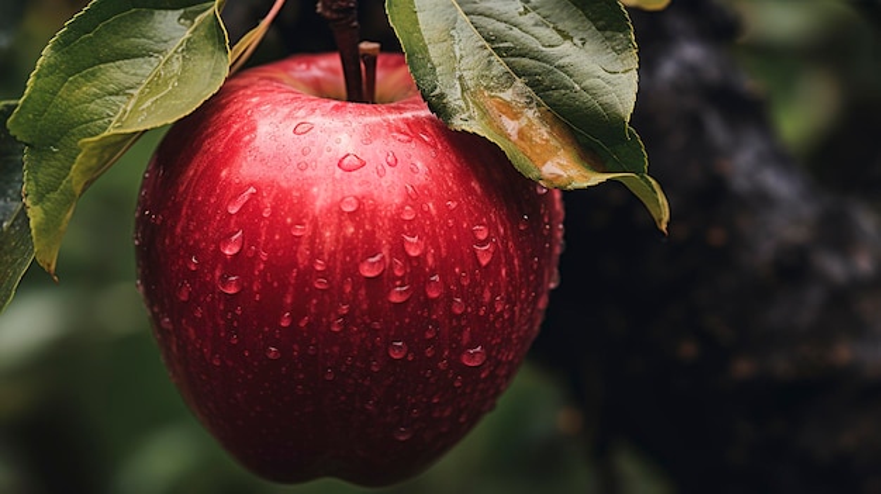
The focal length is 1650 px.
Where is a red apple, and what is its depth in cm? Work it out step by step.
Location: (338, 273)
Endpoints: (199, 109), (469, 425)
Span in pixels = sqrt((469 - 199)^2 + (425 - 109)^2) = 416 px
Real span ≈ 7.4 cm
Depth = focal length * real span / span in pixels = 1650 * 7.4 / 416 = 29.4 cm
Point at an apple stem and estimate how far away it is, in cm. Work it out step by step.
Location: (369, 66)
Endpoints: (369, 41), (370, 102)
Span in pixels = sqrt((370 - 369)^2 + (102 - 41)^2) = 61 px
Real span ≈ 1.2 cm
Depth = focal length * real span / span in pixels = 1650 * 1.2 / 61 = 32.5 cm
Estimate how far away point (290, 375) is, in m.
0.30
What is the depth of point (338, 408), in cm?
30.3
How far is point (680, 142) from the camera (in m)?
0.41
